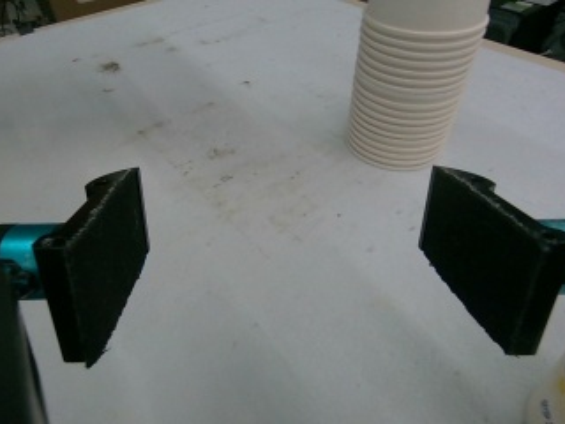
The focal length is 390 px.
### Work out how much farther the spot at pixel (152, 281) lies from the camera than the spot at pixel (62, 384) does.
It's 40 mm farther away.

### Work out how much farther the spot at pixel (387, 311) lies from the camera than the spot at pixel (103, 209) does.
It's 117 mm farther away.

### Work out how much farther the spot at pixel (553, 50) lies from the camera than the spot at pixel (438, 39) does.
It's 1247 mm farther away.

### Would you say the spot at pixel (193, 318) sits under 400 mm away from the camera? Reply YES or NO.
YES

